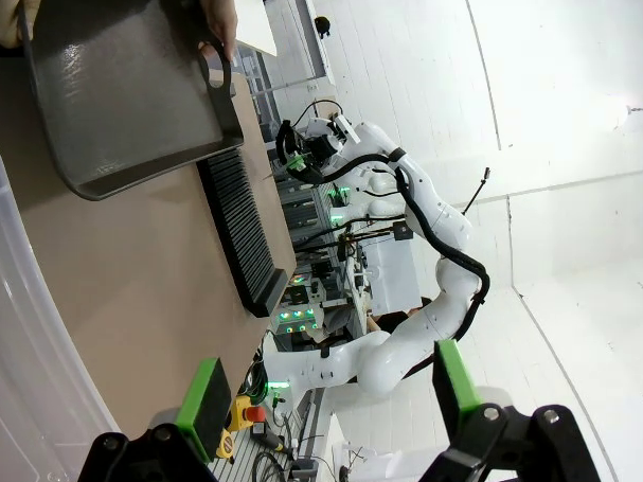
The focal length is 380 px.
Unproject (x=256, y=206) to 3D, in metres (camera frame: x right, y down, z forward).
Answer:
(-0.157, -0.086, 0.926)

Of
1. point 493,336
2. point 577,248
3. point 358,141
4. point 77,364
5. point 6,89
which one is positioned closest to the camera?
point 77,364

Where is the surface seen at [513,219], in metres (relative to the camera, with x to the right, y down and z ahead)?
(2.348, -0.268, 4.311)

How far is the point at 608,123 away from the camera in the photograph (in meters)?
2.993

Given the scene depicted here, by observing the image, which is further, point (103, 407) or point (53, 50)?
point (53, 50)

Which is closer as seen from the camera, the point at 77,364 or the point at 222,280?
the point at 77,364

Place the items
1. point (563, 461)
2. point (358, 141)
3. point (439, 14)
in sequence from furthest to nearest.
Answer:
point (439, 14) → point (358, 141) → point (563, 461)

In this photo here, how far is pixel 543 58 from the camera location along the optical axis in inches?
138.17

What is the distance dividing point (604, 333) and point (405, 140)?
310.2cm

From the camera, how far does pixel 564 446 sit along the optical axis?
83 millimetres

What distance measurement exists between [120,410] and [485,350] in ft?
13.373

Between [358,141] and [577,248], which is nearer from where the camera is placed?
[358,141]

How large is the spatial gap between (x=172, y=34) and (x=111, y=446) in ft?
1.858

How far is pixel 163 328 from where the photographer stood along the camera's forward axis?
48.9 centimetres

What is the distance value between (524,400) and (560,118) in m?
3.144

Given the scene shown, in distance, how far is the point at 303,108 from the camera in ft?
12.993

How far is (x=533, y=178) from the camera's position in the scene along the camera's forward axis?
13.353 feet

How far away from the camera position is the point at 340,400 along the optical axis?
152.64 inches

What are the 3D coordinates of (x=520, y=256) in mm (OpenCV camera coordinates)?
(2553, 193, 4479)

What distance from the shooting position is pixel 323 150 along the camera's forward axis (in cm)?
86.1

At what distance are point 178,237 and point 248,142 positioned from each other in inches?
17.76

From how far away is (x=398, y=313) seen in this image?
112.86 inches

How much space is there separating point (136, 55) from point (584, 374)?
13.141ft
